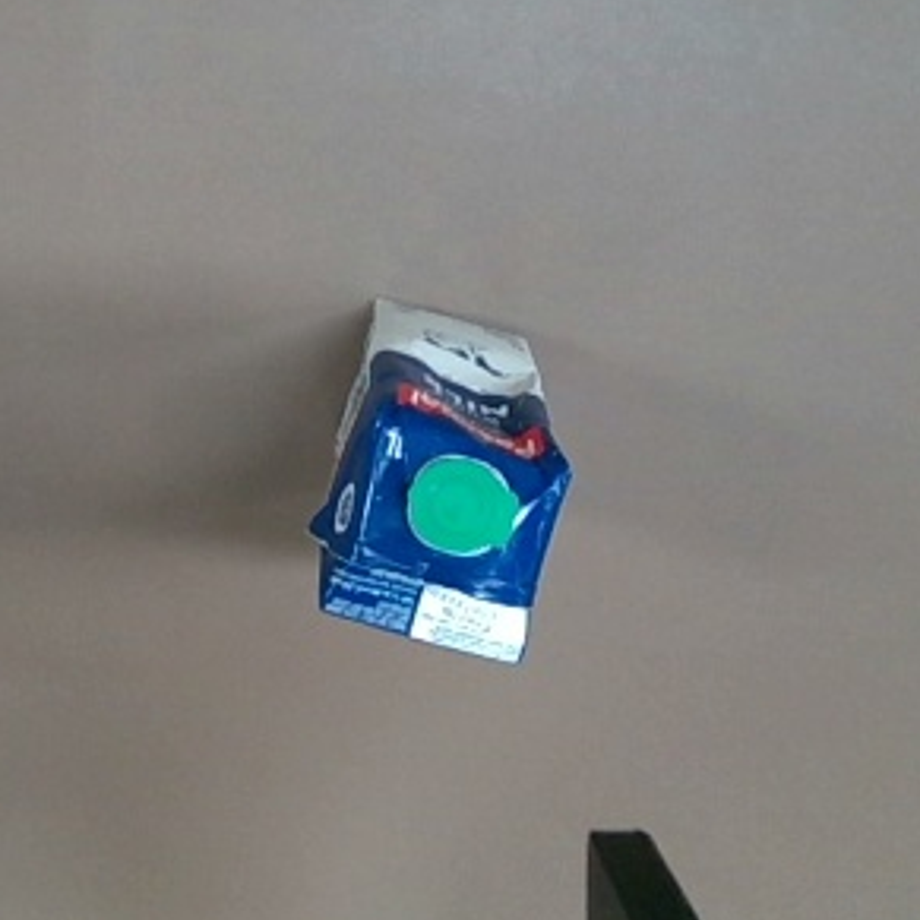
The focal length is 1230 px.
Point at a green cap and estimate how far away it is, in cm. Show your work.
Location: (460, 501)
Opposite edges: (409, 505), (520, 505)
Size in the image = 520 − 409 = 111 px
Actual size ≈ 3.6 cm
Depth = focal length × actual size / size in the image = 1230 × 3.6 / 111 = 39.9 cm
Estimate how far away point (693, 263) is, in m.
0.58
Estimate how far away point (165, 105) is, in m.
0.57
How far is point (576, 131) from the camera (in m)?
0.57
